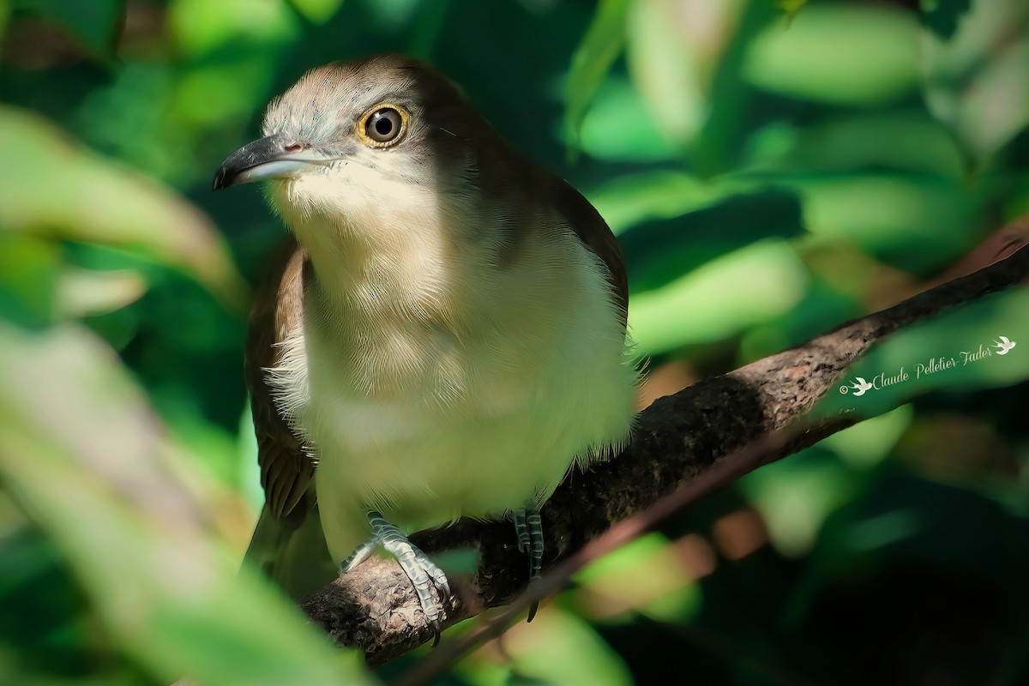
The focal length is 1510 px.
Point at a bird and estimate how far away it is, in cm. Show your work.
Position in the image: (418, 326)
Opposite edges: (406, 58), (436, 634)
Apparent size = √((436 - 406)² + (634 - 58)²) = 577 px
Actual size ≈ 11.5 cm
Depth = focal length · actual size / apparent size = 1510 · 11.5 / 577 = 30.1 cm
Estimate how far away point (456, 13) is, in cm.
42.3
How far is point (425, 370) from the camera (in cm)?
29.6
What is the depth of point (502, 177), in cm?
30.1
